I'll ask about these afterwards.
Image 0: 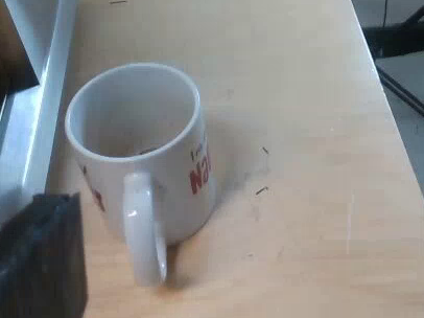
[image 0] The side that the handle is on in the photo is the left.
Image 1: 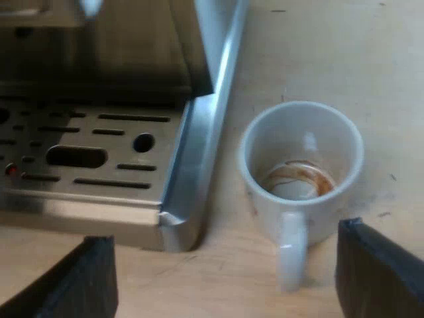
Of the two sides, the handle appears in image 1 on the right.
